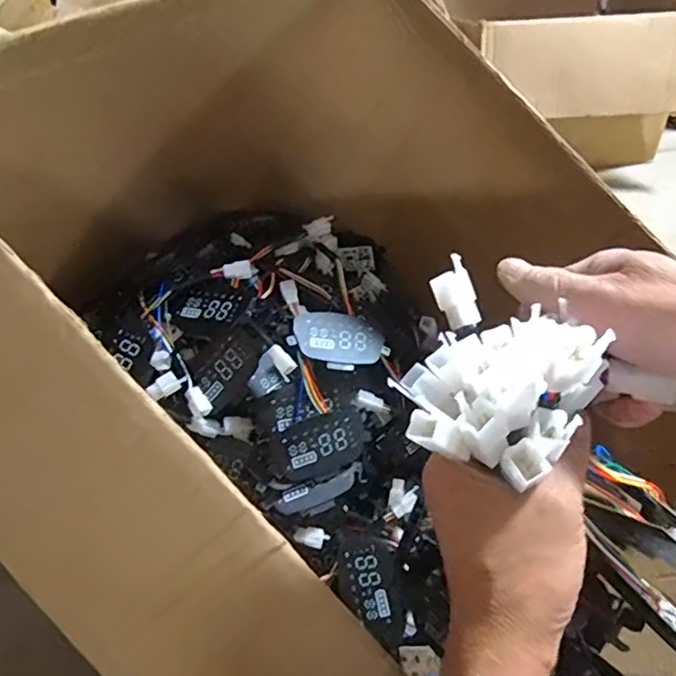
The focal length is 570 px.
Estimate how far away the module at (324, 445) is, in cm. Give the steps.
Endpoints: (272, 465), (366, 433)
Physical size ≈ 10.9 cm
Size in the image = √((366 - 272)² + (465 - 433)²) = 99 px
Depth = focal length · physical size / size in the image = 570 · 10.9 / 99 = 62.8 cm
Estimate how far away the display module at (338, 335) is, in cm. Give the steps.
Endpoints: (292, 330), (384, 344)
Physical size ≈ 10.3 cm
Size in the image = √((384 - 292)² + (344 - 330)²) = 93 px
Depth = focal length · physical size / size in the image = 570 · 10.3 / 93 = 63.1 cm
